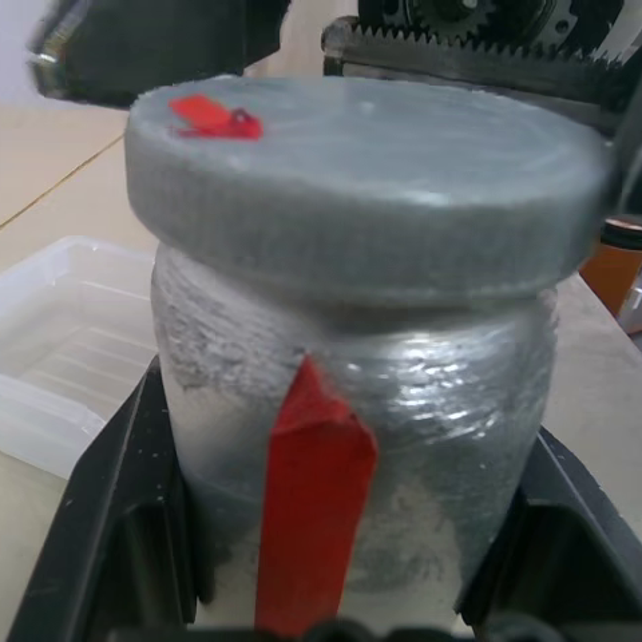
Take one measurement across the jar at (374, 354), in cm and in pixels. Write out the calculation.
Physical size ≈ 4.4 cm
Edges: (160, 352), (553, 356)
Size in the image = √((553 − 160)² + (356 − 352)²) = 393 px
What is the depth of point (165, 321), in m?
0.059
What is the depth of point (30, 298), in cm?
22.1
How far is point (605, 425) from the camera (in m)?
0.204
